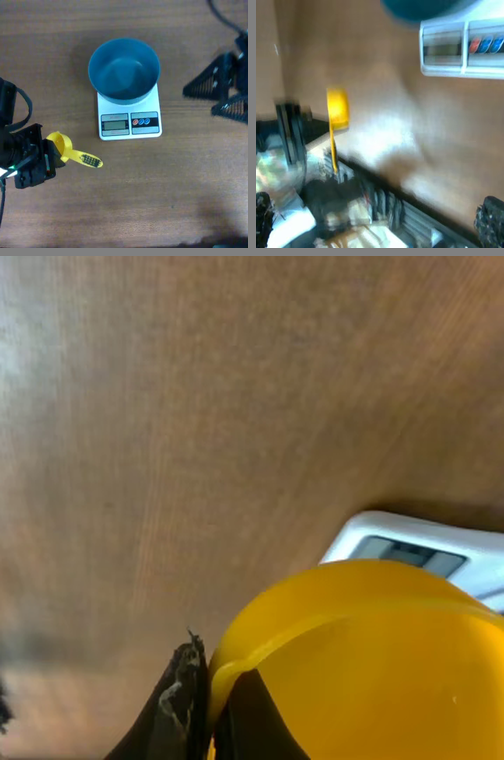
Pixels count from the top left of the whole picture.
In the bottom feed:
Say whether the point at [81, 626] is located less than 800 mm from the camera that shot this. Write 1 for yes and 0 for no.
1
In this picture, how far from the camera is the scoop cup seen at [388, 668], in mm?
102 mm
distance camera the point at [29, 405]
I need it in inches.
7.2 in
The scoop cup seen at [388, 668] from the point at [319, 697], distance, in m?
0.017 m
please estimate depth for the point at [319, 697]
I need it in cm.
10.3 cm
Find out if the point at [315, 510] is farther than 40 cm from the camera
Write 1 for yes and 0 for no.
0
